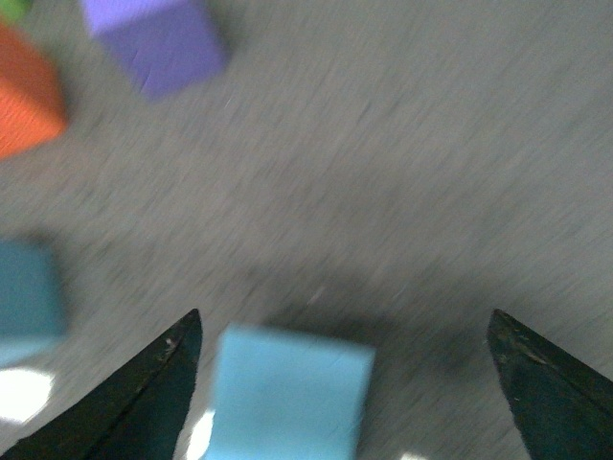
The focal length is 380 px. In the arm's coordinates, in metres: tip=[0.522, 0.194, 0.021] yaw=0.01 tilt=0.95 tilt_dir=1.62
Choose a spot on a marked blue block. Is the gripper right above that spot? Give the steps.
Marked blue block: at (290, 390)
Going straight down, the gripper lands at: (334, 347)
Offset right in the picture: about -0.016 m
Offset up in the picture: about -0.015 m
Picture right, in the arm's axes = (cos(yaw), sin(yaw)) = (cos(0.01), sin(0.01)) = (1.000, 0.010)
Picture up, in the arm's axes = (-sin(yaw), cos(yaw)) = (-0.010, 1.000)
Move = offset right * picture right + offset up * picture up = -0.016 * (1.000, 0.010) + (-0.015) * (-0.010, 1.000) = (-0.016, -0.015) m
Goal = tip + move = (0.522, 0.194) + (-0.016, -0.015) = (0.506, 0.179) m
Distance to move = sqrt((-0.016)^2 + (-0.015)^2) = 0.022 m
Lined up (within 0.02 m)? 0.022 >= 0.02, so no
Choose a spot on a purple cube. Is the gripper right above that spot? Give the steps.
Purple cube: at (165, 40)
Going straight down, the gripper lands at: (334, 347)
Offset right in the picture: about -0.097 m
Offset up in the picture: about 0.178 m
Picture right, in the arm's axes = (cos(yaw), sin(yaw)) = (cos(0.01), sin(0.01)) = (1.000, 0.010)
Picture up, in the arm's axes = (-sin(yaw), cos(yaw)) = (-0.010, 1.000)
Move = offset right * picture right + offset up * picture up = -0.097 * (1.000, 0.010) + 0.178 * (-0.010, 1.000) = (-0.099, 0.177) m
Goal = tip + move = (0.522, 0.194) + (-0.099, 0.177) = (0.423, 0.371) m
Distance to move = sqrt((-0.099)^2 + 0.177^2) = 0.203 m
Lined up (within 0.02 m)? 0.203 >= 0.02, so no
